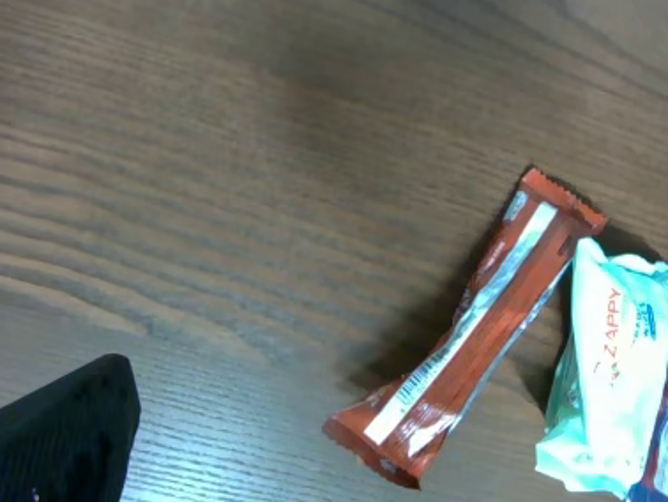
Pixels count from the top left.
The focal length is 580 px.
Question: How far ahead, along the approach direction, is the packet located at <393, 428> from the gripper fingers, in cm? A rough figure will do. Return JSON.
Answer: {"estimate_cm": 11}

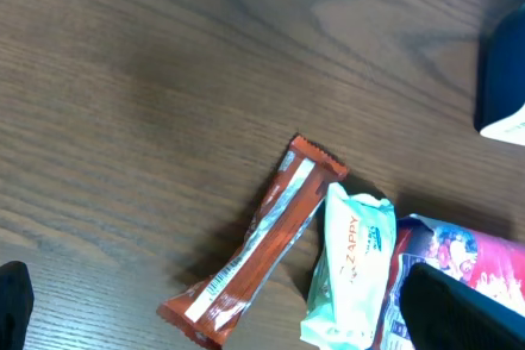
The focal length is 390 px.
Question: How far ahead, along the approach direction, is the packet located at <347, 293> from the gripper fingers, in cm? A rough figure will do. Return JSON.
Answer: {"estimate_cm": 12}

